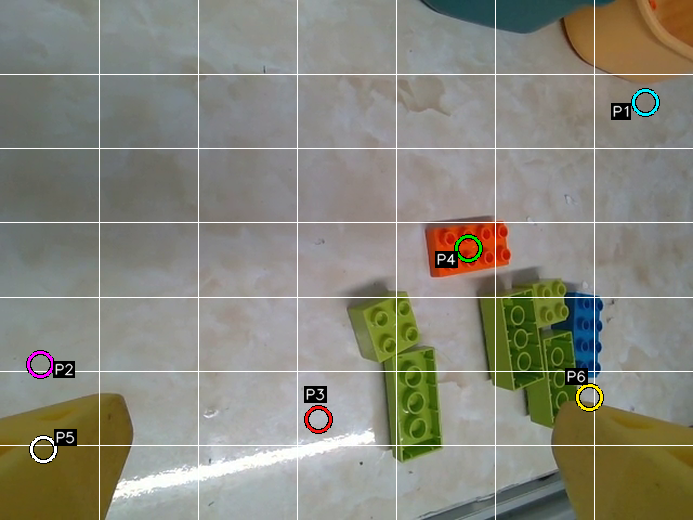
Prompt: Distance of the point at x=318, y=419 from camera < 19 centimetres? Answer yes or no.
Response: no

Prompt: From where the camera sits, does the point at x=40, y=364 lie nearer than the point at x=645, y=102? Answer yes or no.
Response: yes

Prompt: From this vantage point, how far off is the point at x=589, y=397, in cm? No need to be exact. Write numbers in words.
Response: thirty-five centimetres

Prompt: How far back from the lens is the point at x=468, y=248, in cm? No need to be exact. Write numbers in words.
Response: twenty-eight centimetres

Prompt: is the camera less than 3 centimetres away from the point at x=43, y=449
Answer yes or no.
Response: no

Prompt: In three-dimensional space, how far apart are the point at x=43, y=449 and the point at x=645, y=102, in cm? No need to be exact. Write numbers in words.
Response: fifty-two centimetres

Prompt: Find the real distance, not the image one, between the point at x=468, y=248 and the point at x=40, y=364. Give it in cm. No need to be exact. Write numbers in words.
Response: twenty-four centimetres

